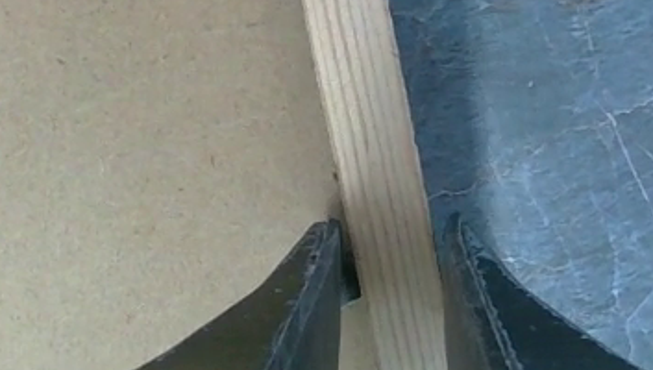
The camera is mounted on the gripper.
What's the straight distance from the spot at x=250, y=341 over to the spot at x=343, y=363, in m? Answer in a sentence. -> distance from the spot at x=250, y=341 to the spot at x=343, y=363 is roughly 0.073 m
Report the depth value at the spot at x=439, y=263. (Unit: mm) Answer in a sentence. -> The spot at x=439, y=263 is at a depth of 146 mm.
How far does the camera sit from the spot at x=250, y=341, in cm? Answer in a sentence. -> The depth of the spot at x=250, y=341 is 9.1 cm.
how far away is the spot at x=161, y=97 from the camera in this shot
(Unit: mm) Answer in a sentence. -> From the viewpoint of this photo, the spot at x=161, y=97 is 153 mm away.
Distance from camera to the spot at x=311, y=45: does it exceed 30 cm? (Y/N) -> N
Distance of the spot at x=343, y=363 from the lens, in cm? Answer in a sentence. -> The z-distance from the camera to the spot at x=343, y=363 is 16.1 cm.
